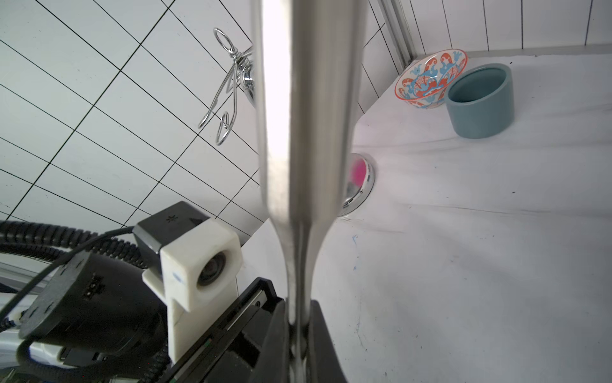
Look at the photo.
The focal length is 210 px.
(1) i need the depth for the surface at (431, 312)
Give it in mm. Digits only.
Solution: 264
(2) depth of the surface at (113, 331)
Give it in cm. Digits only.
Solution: 15.0
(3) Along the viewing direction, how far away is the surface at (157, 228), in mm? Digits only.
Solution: 108
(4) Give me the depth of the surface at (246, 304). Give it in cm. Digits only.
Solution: 16.0
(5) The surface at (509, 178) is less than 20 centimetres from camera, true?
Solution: No
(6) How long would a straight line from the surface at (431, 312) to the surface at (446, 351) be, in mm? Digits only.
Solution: 37
